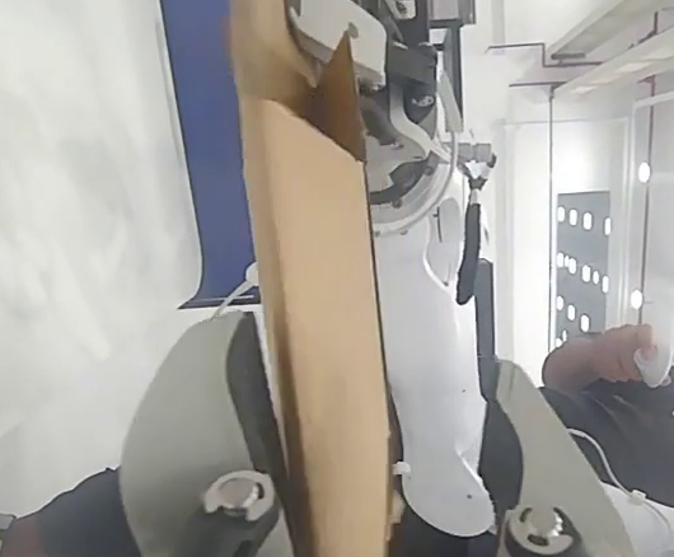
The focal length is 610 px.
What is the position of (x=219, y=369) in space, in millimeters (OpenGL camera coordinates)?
(-22, -17, -113)

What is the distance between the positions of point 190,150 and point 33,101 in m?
0.27

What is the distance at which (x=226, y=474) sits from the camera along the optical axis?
96 mm

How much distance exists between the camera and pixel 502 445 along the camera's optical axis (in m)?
0.11

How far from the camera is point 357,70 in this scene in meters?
0.24

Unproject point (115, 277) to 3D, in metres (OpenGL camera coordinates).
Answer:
(-0.166, -0.001, -0.479)

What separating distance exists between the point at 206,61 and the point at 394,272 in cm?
34.4

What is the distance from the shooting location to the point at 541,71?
25.798 ft

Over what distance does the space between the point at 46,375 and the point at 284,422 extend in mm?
311

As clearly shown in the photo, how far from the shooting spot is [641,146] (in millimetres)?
7754

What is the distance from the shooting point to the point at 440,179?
36.9cm

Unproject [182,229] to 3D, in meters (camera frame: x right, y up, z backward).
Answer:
(-0.153, 0.047, -0.639)

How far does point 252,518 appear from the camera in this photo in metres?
0.09

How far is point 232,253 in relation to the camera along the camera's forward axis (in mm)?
691

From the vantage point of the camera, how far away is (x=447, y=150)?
35.5 cm
